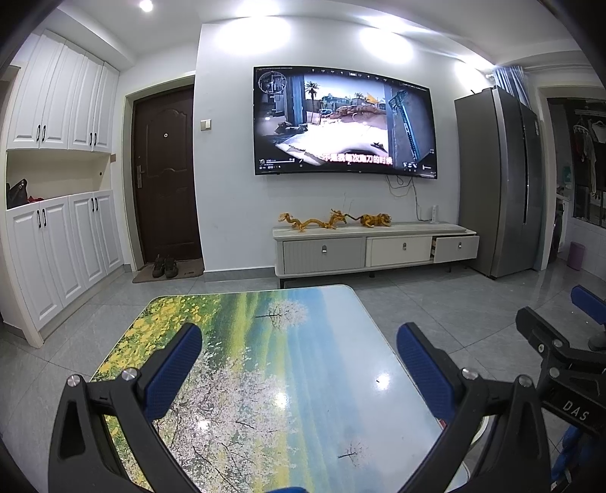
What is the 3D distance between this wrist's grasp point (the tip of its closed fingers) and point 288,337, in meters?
0.33

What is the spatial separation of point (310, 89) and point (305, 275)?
1.38 meters

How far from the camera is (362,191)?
1759 millimetres

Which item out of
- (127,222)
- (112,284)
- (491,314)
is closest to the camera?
(491,314)

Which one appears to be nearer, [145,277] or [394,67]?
[394,67]

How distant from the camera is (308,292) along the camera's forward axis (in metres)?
0.62

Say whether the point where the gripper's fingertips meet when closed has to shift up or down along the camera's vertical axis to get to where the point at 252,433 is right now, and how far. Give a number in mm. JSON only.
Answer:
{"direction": "down", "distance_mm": 195}

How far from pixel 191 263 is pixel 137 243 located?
29.54 inches

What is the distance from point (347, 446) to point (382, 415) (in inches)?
2.69

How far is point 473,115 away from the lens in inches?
55.54

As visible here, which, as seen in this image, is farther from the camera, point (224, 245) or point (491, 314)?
point (224, 245)

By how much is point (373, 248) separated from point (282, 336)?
1312 millimetres

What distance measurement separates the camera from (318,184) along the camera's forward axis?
1.70 metres

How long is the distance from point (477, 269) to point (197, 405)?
2.36m

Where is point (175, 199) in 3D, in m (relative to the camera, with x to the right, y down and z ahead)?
(-1.311, -0.593, 2.164)

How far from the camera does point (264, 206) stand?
1709mm

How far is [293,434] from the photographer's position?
234 millimetres

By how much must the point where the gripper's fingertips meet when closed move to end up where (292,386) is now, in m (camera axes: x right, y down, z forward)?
(-0.011, 0.166, 0.186)

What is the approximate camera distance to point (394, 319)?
1224mm

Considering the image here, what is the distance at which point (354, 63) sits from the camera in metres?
1.41

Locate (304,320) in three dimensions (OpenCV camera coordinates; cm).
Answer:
(1.1, 14.1, 49.2)

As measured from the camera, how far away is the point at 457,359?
82.7 cm

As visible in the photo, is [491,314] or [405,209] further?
[405,209]

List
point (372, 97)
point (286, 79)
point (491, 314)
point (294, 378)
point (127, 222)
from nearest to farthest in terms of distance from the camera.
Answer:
point (294, 378) < point (491, 314) < point (286, 79) < point (372, 97) < point (127, 222)

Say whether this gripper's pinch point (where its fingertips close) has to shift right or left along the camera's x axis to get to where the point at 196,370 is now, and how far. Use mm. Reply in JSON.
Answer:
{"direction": "left", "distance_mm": 180}

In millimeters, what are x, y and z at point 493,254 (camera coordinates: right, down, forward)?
(1704, -10, 1524)

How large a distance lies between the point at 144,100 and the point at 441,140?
3.18m
